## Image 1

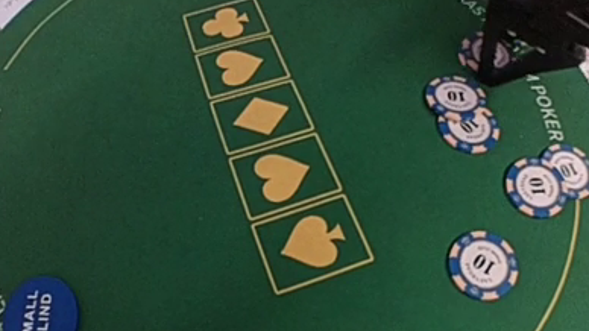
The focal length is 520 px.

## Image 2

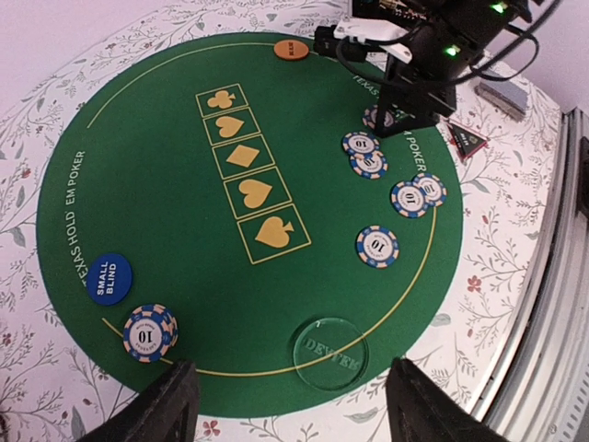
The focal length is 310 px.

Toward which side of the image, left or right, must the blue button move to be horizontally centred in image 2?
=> Right
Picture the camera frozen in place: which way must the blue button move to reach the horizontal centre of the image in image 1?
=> Right
